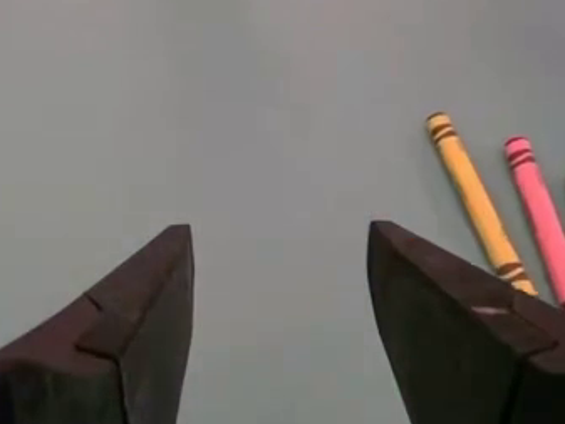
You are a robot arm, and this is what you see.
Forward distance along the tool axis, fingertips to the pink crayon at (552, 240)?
About 7.1 cm.

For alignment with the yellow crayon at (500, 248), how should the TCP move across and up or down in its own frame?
Right by 8.2 cm; down by 3.7 cm.

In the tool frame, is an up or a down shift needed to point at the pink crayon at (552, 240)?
Down.

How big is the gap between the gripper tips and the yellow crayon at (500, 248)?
approx 11.2 cm

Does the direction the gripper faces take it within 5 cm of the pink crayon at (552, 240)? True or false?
False

